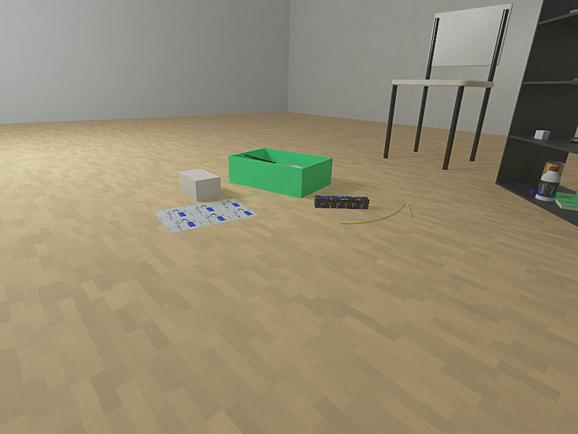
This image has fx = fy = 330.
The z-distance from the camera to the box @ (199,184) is 1228 mm.
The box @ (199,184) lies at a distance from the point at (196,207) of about 99 mm.
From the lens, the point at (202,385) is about 487 mm away.
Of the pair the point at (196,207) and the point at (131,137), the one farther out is the point at (131,137).
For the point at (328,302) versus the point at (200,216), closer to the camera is the point at (328,302).
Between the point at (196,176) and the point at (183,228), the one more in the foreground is the point at (183,228).
